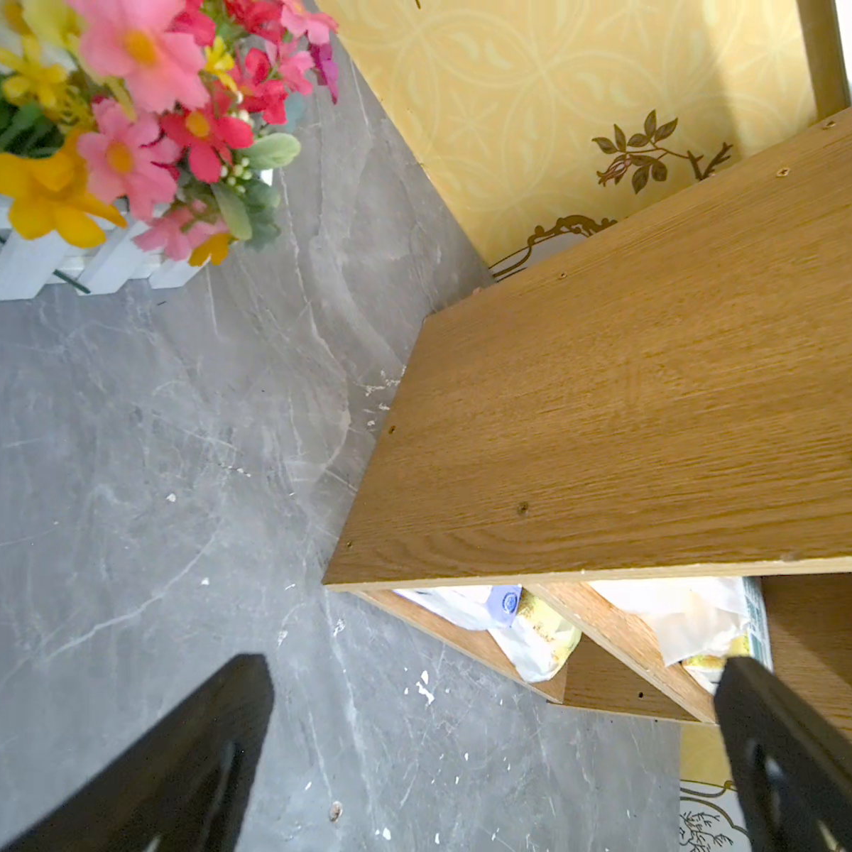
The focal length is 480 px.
For the next grasp on the flower bouquet, shift left or shift right?
Answer:
left
gripper cam: up or down to line up with the flower bouquet?
Answer:
up
How much farther forward along the gripper's pointing direction is the flower bouquet than the fingertips in millimeters?
Answer:
97 mm
